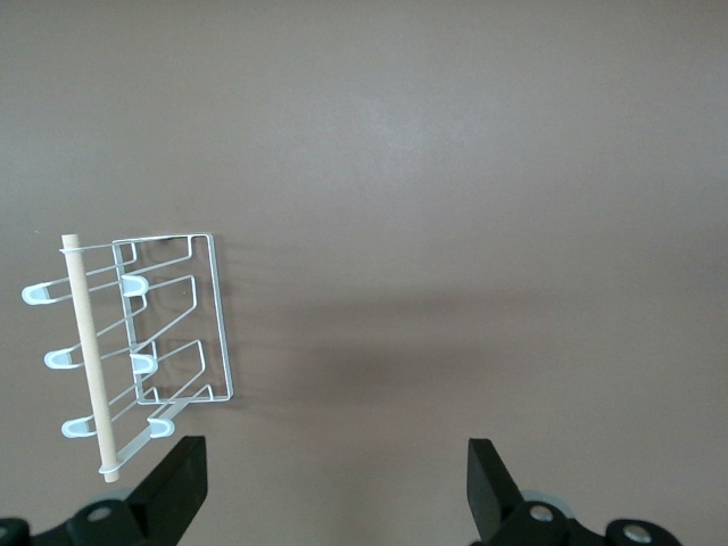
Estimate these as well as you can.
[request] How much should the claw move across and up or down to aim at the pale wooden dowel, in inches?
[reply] About 10.4 inches to the left and 2.2 inches up.
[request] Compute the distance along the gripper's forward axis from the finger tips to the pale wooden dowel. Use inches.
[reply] Roughly 9.9 inches ahead of the tips.
